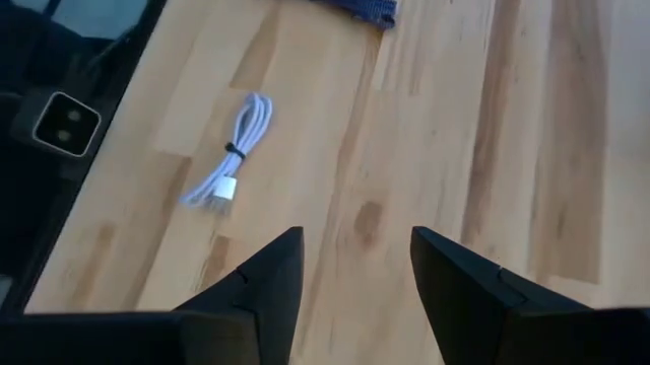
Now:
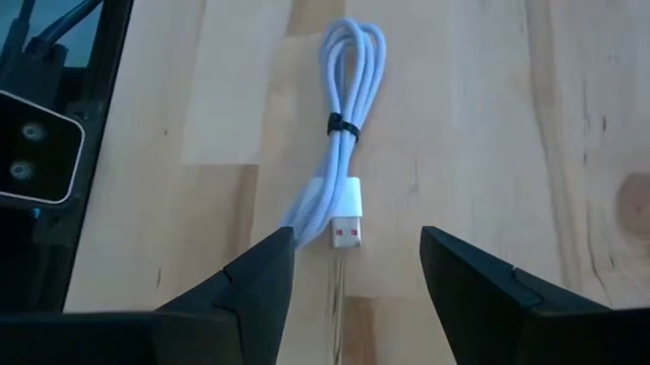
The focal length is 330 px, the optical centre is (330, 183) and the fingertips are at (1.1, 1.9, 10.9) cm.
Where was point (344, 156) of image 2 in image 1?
[229, 167]
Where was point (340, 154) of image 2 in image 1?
[226, 165]
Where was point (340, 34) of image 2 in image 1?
[250, 99]
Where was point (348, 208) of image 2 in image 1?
[224, 193]
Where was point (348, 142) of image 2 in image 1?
[234, 160]
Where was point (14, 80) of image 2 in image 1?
[68, 85]
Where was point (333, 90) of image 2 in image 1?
[236, 130]
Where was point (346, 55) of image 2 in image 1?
[250, 112]
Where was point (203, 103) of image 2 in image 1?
[173, 116]
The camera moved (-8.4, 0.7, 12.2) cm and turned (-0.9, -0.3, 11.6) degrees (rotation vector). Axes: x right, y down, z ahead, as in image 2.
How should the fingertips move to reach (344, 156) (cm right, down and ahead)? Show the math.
Same point in image 1: (229, 167)
Lens distortion: small
With the camera's turn undone = (229, 167) rotated by (0.9, 0.3, -11.6) degrees = (229, 182)
Disparity in x = 229 − 344 = -115 px
Pixels from centre = 229 − 330 = -101 px
Depth = (focal length × move right − pixels from centre × move ahead) / disparity = (330 × (-8.4) − (-101) × 12.2) / (-115) = (-2772 − (-1232.2)) / (-115) = -1539.8 / (-115) = 13.4 cm
Right of the camera = (x − centre x) × depth / focal length = (344 − 330) × 13.4 / 330 = 0.6 cm
Down from the camera = (y − centre y) × depth / focal length = (156 − 183) × 13.4 / 330 = -1.1 cm
Offset = (right, down, depth) − fingertips = (0.6, -1.1, 13.4) − (1.1, 1.9, 10.9) = (-0.5, -3.0, 2.5) cm
Between the fingers? no
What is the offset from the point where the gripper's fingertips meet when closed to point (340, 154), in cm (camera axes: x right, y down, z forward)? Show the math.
Same point in image 1: (226, 165)
Lens distortion: small
With the camera's turn undone = (226, 165) rotated by (0.9, 0.3, -11.6) degrees = (226, 181)
Disparity in x = 226 − 340 = -114 px
Pixels from centre = 226 − 330 = -104 px
Depth = (focal length × move right − pixels from centre × move ahead) / disparity = (330 × (-8.4) − (-104) × 12.2) / (-114) = (-2772 − (-1268.8)) / (-114) = -1503.2 / (-114) = 13.2 cm
Right of the camera = (x − centre x) × depth / focal length = (340 − 330) × 13.2 / 330 = 0.4 cm
Down from the camera = (y − centre y) × depth / focal length = (154 − 183) × 13.2 / 330 = -1.2 cm
Offset = (right, down, depth) − fingertips = (0.4, -1.2, 13.2) − (1.1, 1.9, 10.9) = (-0.7, -3.1, 2.3) cm
Between the fingers? no
